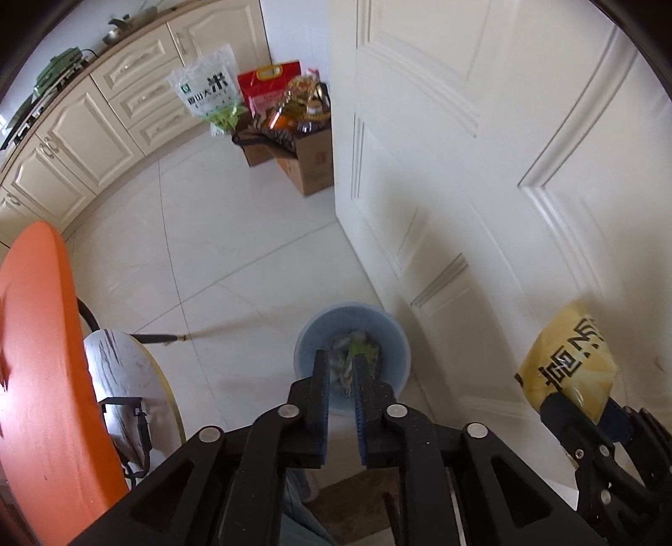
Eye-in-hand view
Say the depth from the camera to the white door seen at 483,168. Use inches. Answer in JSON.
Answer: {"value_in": 7}
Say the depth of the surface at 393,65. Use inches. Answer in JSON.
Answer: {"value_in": 8}
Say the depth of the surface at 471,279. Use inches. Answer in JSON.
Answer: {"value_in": 11}
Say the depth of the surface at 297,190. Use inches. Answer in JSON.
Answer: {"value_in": 45}
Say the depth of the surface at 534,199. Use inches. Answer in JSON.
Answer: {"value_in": 6}
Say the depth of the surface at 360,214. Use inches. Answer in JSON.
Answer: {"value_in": 24}
